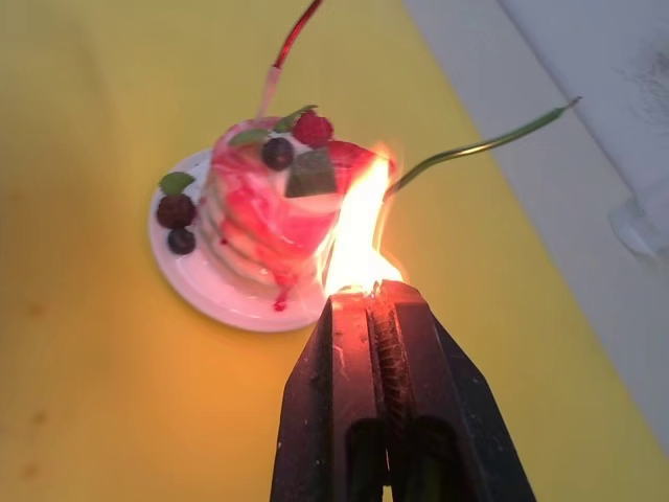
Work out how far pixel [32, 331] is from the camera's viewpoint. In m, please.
It's about 0.175 meters away.
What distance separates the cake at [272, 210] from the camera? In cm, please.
Estimated at 17.7 centimeters.
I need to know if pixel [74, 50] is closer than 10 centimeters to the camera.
No.
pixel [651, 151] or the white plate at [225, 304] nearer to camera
The white plate at [225, 304], I think.
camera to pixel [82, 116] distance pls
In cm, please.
The depth is 23.3 centimeters.
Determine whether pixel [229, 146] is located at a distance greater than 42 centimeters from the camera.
No.
